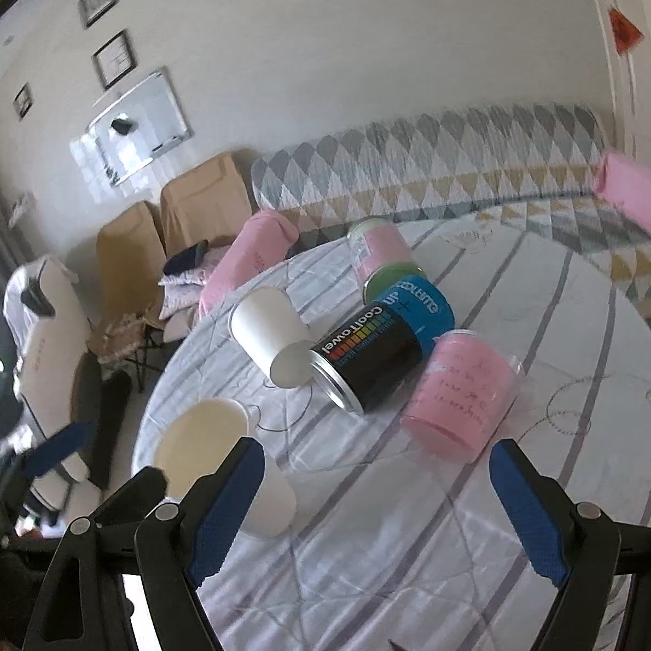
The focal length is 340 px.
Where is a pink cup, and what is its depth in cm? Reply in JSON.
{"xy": [464, 394], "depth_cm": 19.1}
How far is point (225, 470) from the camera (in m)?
0.090
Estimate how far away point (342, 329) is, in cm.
25.0
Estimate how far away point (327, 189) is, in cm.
122.2
